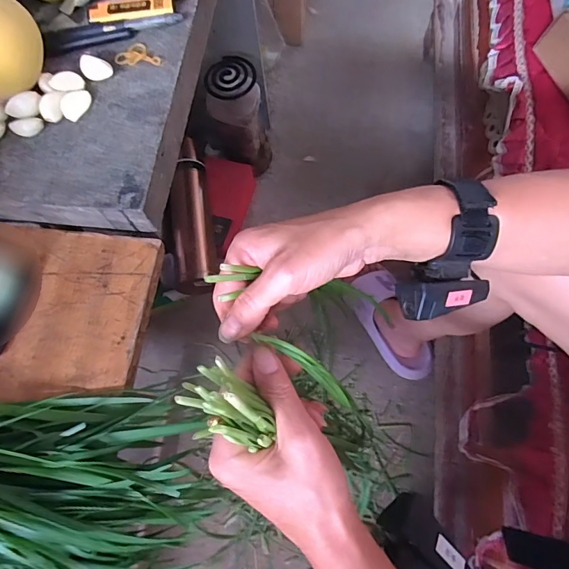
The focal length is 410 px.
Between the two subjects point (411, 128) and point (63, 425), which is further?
point (411, 128)

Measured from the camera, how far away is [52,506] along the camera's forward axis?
0.837ft

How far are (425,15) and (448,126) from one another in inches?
22.88

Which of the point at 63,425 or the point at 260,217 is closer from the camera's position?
the point at 63,425

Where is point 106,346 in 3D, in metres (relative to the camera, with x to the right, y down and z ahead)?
(-0.135, 0.047, 0.310)

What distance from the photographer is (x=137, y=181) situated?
327 millimetres

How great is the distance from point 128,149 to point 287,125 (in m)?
0.779

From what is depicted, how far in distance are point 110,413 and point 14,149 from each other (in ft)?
0.776

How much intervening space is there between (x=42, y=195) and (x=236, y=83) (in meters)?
0.531

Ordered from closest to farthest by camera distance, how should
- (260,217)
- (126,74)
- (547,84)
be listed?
(126,74) → (547,84) → (260,217)

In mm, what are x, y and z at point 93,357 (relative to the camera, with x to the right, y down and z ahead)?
(-143, 55, 308)

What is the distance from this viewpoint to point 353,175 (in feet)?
3.267

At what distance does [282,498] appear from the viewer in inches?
9.50

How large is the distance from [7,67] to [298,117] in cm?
81.7

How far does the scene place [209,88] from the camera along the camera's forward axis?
2.466ft

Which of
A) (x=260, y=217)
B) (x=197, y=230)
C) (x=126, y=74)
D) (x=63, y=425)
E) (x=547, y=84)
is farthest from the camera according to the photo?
(x=260, y=217)

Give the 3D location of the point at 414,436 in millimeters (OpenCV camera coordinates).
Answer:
(247, 289, 779)

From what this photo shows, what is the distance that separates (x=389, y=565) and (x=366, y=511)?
56.7 centimetres

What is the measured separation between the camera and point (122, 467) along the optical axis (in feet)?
0.907

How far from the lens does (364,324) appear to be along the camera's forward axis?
85.2 centimetres

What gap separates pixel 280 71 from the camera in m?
1.098

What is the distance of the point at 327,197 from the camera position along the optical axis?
98.1 cm

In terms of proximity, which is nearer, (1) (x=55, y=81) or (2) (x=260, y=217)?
(1) (x=55, y=81)
